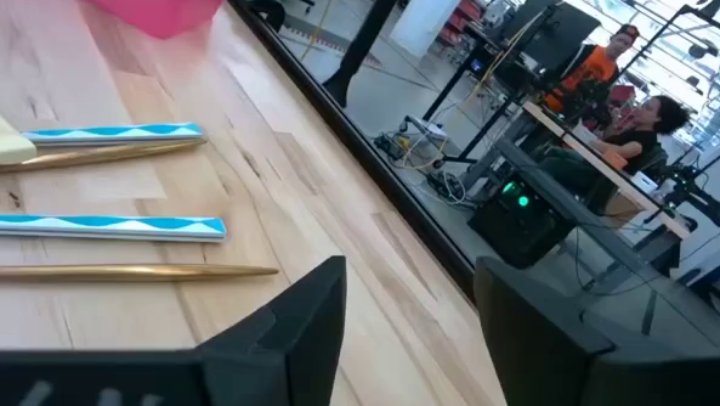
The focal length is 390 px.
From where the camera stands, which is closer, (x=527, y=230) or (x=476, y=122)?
(x=527, y=230)

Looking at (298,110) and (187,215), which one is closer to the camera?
(187,215)

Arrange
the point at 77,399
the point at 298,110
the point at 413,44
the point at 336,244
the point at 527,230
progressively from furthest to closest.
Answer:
the point at 413,44 → the point at 527,230 → the point at 298,110 → the point at 336,244 → the point at 77,399

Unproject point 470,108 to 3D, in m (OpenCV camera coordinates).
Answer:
(0.999, -0.846, 3.483)

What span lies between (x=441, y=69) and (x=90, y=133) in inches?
180.00

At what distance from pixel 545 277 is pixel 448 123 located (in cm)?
172.6

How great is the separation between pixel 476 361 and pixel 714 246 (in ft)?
13.592

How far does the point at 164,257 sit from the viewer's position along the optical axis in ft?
0.737

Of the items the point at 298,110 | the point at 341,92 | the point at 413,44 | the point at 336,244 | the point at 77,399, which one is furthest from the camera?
the point at 413,44

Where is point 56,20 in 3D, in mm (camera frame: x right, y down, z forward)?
(-252, -152, 333)

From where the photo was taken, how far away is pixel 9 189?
203 mm

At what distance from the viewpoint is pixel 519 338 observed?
77 millimetres

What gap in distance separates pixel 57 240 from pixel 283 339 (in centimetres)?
19.3

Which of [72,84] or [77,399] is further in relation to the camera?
[72,84]

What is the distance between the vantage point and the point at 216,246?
0.252 metres

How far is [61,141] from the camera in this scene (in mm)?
238

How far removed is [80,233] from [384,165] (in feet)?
0.993

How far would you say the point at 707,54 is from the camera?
2.934 m

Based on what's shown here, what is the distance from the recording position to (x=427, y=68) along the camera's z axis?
14.811ft

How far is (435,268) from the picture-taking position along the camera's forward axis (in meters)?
0.385

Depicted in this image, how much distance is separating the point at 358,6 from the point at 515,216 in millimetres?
3375

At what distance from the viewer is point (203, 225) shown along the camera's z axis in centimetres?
24.3

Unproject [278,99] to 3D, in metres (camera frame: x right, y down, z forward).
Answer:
(-0.097, -0.124, 0.473)
